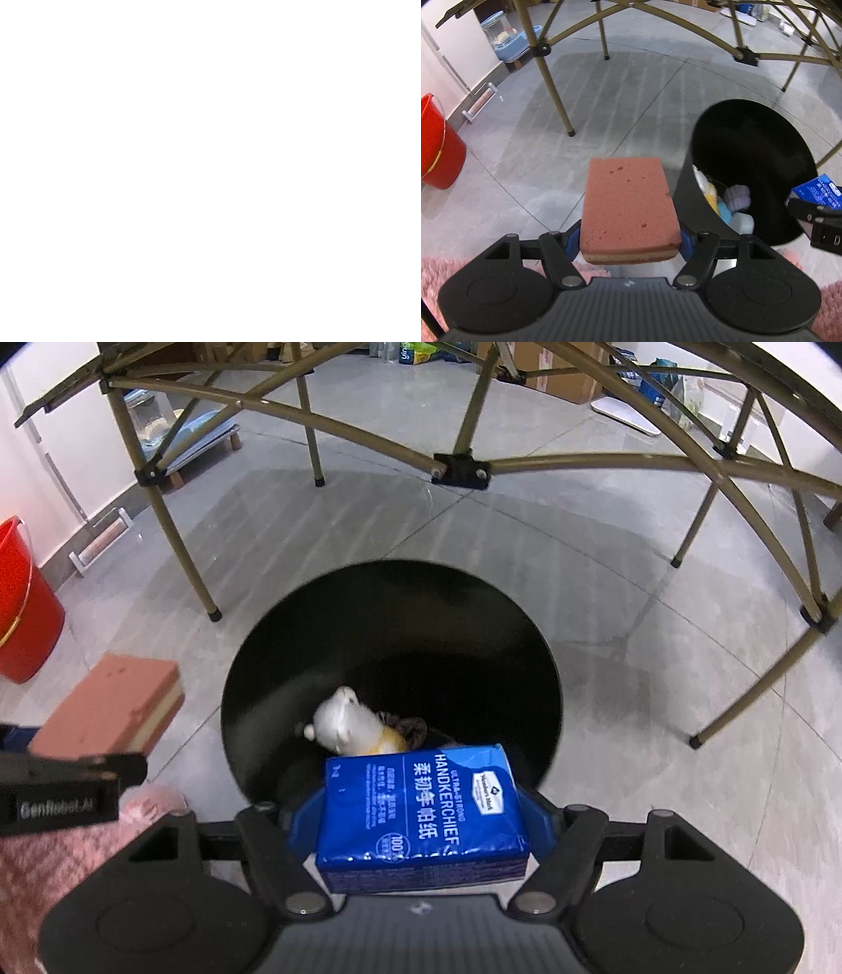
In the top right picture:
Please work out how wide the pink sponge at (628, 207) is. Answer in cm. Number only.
6.5
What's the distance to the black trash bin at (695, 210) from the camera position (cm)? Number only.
24.3
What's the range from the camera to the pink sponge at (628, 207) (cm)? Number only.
13.8
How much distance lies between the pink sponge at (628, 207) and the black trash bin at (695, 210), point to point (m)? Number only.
0.136
